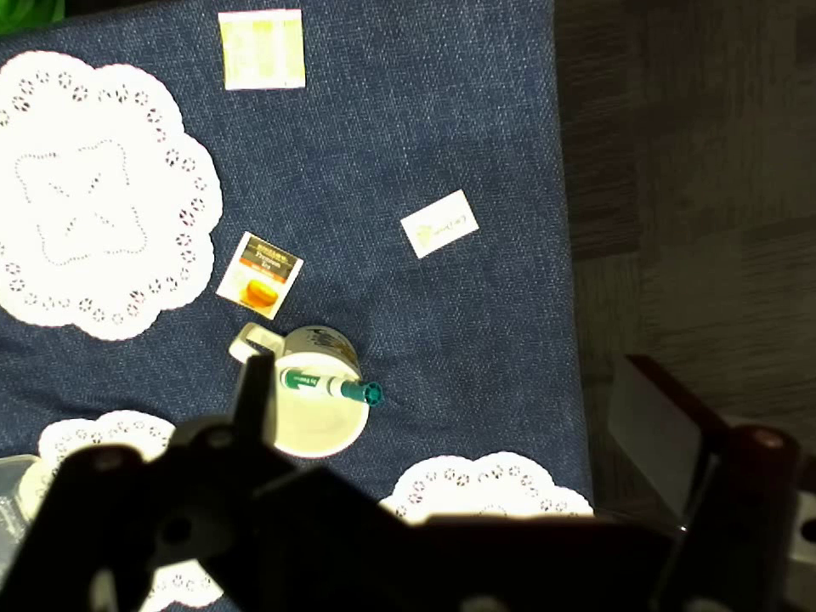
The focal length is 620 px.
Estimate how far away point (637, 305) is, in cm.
142.6
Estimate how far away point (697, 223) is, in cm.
135.4
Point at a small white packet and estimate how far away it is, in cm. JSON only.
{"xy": [439, 224], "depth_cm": 54.7}
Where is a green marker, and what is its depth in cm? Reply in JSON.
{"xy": [334, 387], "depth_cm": 50.7}
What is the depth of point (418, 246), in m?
0.554
